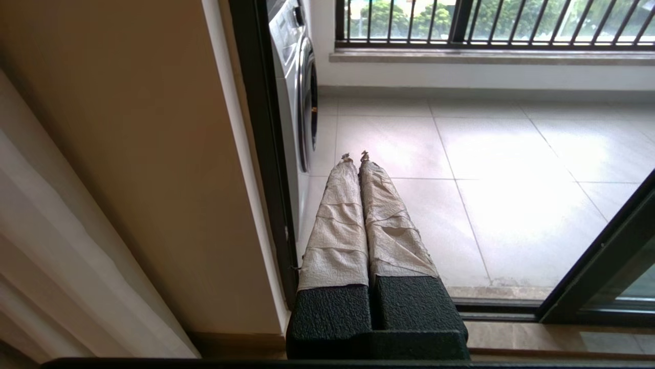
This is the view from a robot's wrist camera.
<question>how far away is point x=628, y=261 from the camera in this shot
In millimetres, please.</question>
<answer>Estimated at 866 millimetres.</answer>
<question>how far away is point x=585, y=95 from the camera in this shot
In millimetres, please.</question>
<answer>Estimated at 2127 millimetres.</answer>
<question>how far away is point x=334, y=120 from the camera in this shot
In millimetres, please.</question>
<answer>Estimated at 2019 millimetres.</answer>
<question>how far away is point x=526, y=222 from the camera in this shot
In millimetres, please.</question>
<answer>Estimated at 1422 millimetres.</answer>
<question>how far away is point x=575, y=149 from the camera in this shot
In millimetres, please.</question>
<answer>Estimated at 1772 millimetres.</answer>
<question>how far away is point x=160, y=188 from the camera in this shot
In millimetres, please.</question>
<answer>Estimated at 585 millimetres.</answer>
